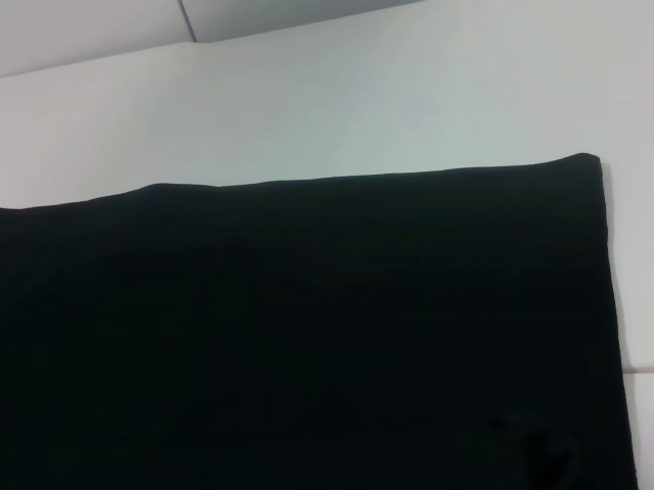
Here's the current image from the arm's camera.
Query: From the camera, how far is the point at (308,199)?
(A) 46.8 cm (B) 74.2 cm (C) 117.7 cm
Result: (A)
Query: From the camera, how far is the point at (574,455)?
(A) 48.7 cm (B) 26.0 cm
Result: (B)
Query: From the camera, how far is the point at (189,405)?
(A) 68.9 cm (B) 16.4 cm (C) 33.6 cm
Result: (C)
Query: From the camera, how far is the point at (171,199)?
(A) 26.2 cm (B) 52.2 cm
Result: (B)
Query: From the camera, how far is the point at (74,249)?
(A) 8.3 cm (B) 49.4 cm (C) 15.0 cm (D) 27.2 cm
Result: (B)
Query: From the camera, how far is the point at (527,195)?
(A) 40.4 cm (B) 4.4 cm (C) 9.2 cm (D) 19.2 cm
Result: (A)
